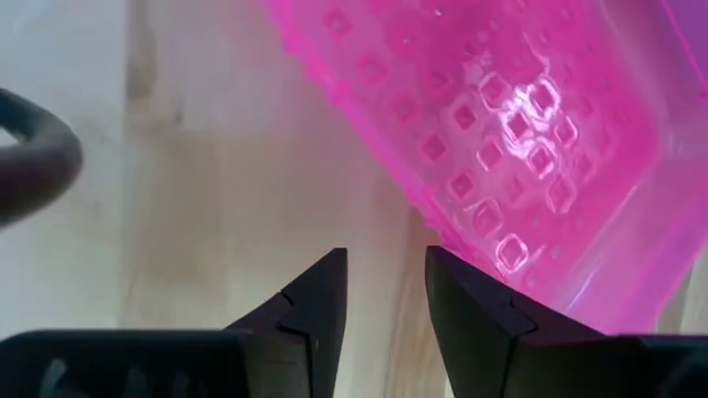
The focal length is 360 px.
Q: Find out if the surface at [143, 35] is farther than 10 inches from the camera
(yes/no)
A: no
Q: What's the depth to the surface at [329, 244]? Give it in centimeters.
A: about 13.7 centimeters
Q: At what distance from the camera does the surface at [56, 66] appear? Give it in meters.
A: about 0.112 meters
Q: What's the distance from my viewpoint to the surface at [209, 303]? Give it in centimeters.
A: about 13.0 centimeters
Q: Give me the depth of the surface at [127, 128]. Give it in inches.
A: about 4.6 inches
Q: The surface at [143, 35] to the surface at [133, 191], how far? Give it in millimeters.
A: about 51 millimeters
